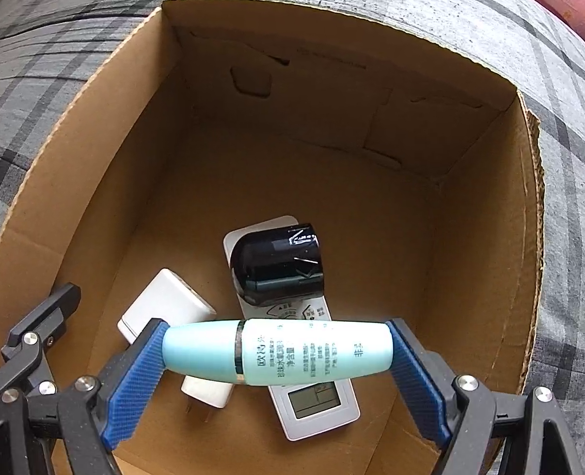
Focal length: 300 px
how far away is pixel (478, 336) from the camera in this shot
11.4 centimetres.
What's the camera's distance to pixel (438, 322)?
15.9 centimetres.
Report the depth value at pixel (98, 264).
16.2 centimetres.
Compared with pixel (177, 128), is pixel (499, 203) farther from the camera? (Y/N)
N.
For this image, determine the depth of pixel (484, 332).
11.1 centimetres.
